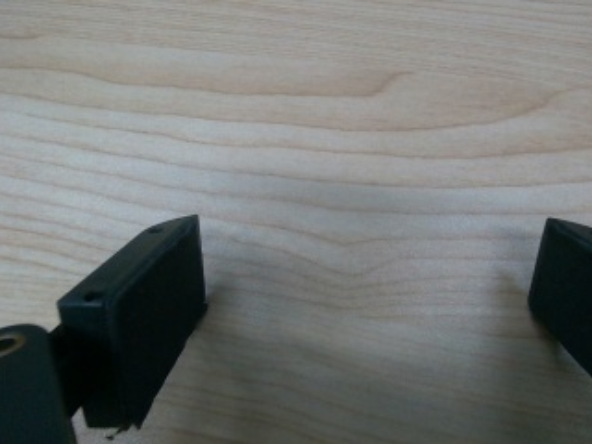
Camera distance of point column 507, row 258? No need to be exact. 10 centimetres
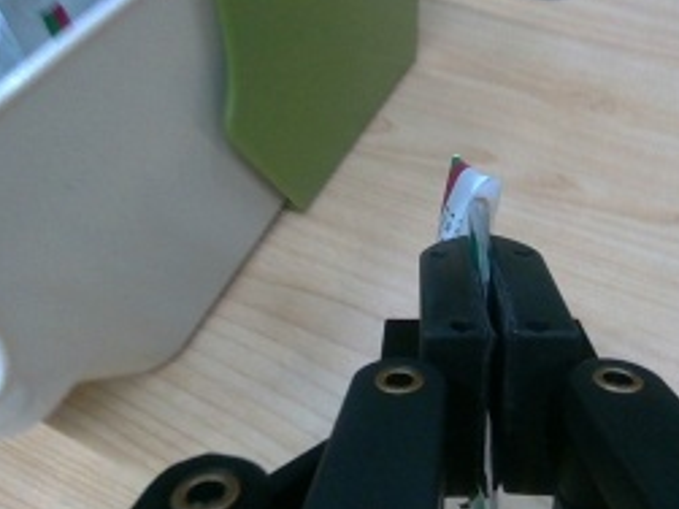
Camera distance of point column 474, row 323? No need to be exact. 8 centimetres
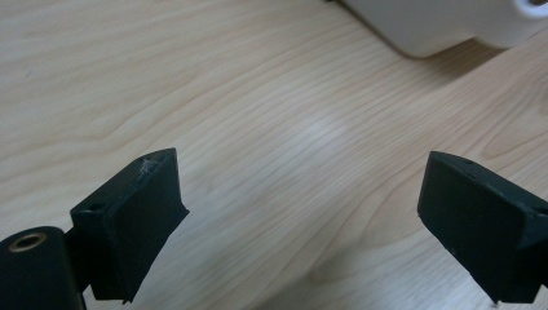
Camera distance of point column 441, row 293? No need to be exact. 12 centimetres
